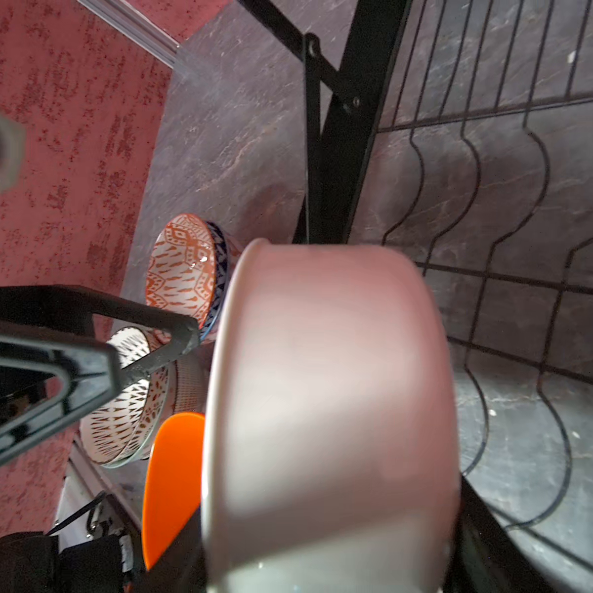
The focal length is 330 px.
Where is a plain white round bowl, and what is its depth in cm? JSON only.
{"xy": [331, 478], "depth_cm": 6.5}
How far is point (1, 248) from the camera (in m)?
0.529
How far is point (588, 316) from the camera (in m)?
0.168
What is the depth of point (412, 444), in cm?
6.8
